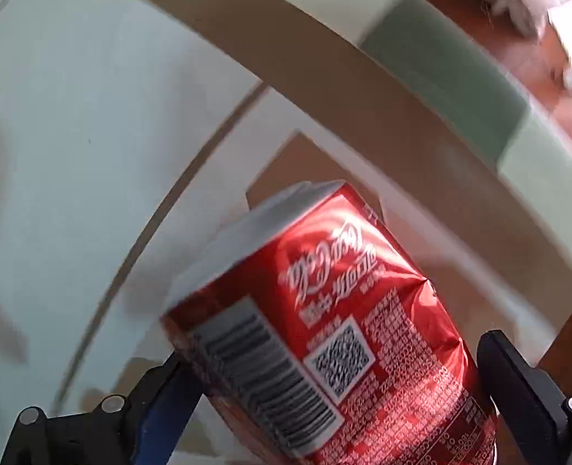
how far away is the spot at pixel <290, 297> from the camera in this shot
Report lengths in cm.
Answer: ~7.4 cm
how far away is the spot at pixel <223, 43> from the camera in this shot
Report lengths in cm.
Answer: ~12.6 cm
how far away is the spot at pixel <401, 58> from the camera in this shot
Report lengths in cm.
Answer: ~12.3 cm
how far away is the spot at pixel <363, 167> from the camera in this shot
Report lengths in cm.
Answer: ~12.6 cm
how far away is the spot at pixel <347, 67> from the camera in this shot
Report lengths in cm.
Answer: ~12.4 cm
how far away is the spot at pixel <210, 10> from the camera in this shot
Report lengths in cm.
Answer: ~12.6 cm
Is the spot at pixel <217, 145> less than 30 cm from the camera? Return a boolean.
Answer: True
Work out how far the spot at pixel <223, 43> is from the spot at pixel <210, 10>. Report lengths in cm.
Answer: ~2.1 cm
